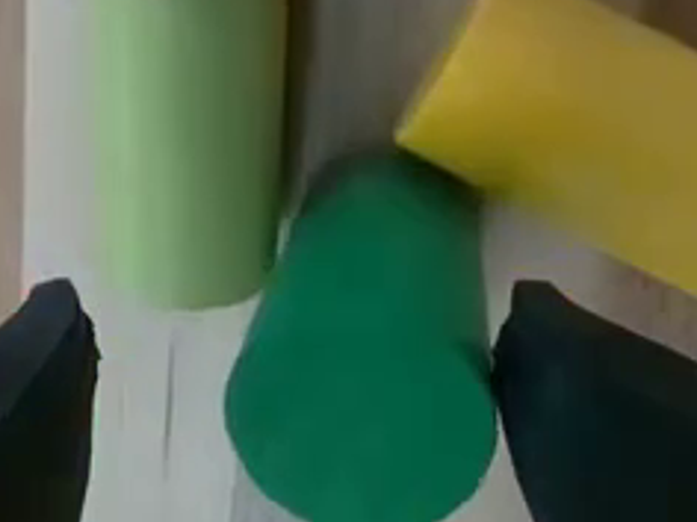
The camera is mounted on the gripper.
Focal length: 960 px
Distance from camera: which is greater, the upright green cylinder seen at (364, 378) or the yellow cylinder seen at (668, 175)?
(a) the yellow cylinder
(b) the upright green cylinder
a

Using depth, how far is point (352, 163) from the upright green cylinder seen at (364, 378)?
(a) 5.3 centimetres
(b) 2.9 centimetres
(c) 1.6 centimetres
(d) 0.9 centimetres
a

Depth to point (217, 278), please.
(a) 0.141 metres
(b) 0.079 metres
a

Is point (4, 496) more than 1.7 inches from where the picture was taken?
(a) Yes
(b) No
a

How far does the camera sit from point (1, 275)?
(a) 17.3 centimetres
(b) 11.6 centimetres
a

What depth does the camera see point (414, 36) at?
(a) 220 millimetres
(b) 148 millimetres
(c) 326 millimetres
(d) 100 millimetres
b

